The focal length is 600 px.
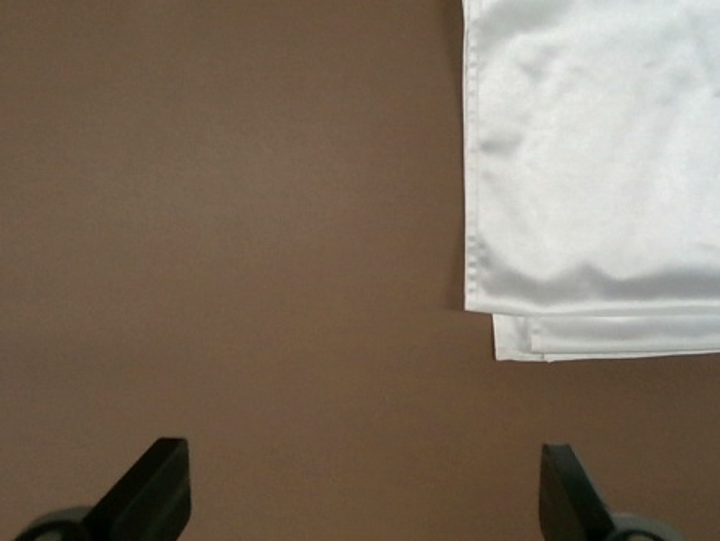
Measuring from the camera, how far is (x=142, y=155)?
58.8 cm

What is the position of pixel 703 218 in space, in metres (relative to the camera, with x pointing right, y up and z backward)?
(0.311, 0.047, -0.518)

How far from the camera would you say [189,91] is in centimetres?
57.8

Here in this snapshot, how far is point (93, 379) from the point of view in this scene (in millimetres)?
612

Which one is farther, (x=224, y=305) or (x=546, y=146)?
(x=224, y=305)

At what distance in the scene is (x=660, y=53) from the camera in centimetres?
51.2

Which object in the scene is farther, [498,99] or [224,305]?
[224,305]

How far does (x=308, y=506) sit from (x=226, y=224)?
0.28 meters

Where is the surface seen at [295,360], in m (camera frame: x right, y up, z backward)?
(-0.061, -0.086, -0.584)

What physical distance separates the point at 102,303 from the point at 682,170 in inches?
22.16

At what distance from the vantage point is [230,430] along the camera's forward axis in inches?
23.53

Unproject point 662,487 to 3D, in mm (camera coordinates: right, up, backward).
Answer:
(283, -203, -547)

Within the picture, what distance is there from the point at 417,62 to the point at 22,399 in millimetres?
510

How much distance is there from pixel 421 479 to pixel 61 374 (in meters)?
0.37

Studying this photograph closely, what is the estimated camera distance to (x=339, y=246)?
57.0 cm

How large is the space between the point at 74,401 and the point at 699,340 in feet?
1.97

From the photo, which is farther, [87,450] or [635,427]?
[87,450]

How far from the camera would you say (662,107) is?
0.52 meters

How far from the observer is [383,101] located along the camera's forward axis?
0.55m

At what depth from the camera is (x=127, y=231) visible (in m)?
0.60

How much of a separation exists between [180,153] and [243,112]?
74mm
